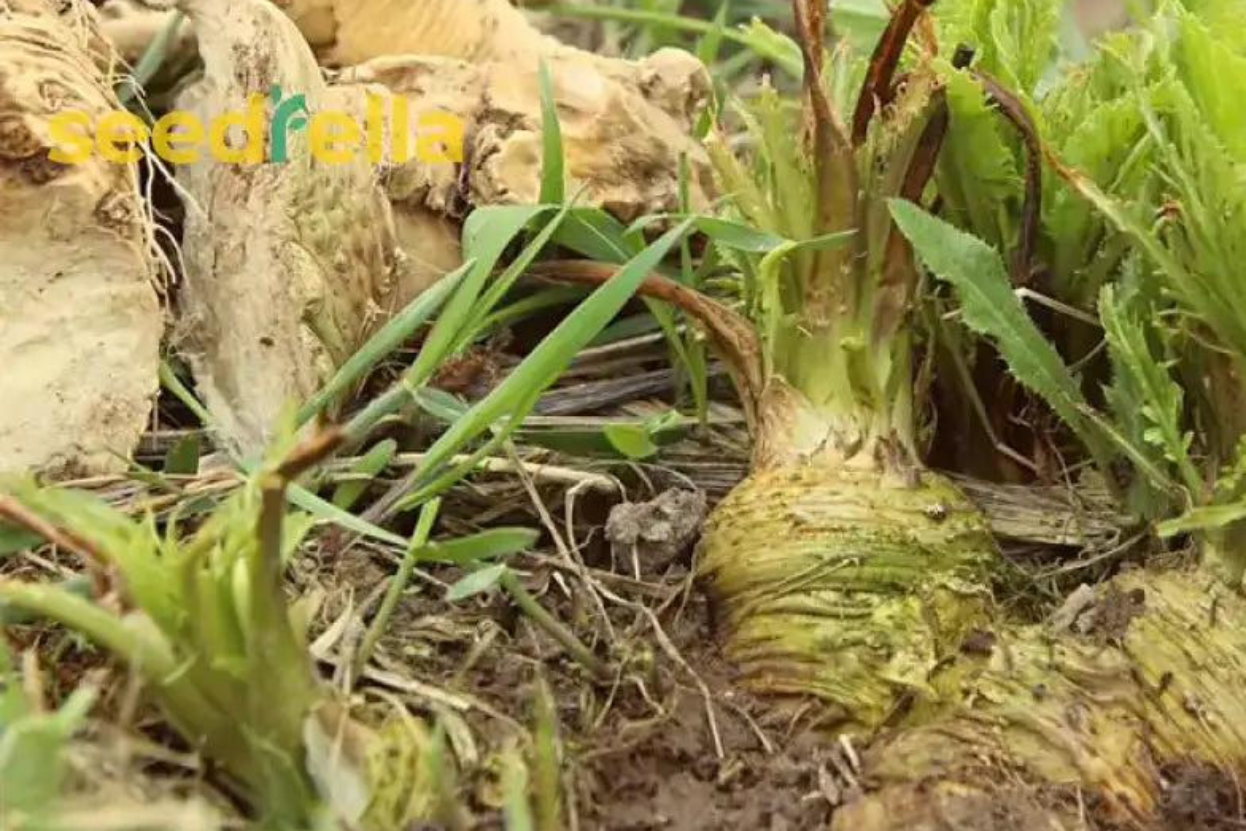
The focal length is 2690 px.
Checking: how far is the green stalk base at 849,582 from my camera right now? 0.554 m
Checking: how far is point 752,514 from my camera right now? 0.568 m
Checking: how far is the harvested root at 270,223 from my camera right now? 0.604 m
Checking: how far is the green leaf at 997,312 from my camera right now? 0.573 m
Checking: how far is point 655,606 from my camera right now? 0.573 m
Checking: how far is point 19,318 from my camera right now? 0.587 m
